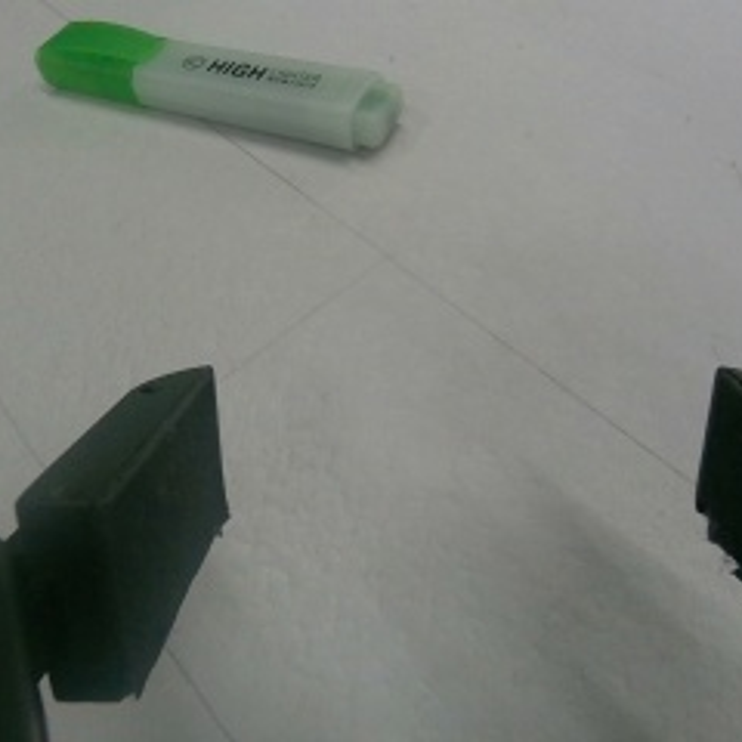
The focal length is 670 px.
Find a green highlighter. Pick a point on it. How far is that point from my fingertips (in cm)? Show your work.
Where the fingertips would meet: at (454, 409), depth ≈ 11.2 cm
Green highlighter: at (307, 100), depth ≈ 18.8 cm
Forward = object depth - fingertip depth = 18.8 - 11.2 = 7.6 cm
Right of the fingertips ≈ -3.5 cm
Down from the fingertips ≈ -8.2 cm
Total distance = √(forward² + right² + down²) = √(7.6² + (-3.5)² + (-8.2)²) = 11.7 cm
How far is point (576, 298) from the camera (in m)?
0.16
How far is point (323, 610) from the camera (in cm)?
12.6
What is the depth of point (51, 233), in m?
0.19
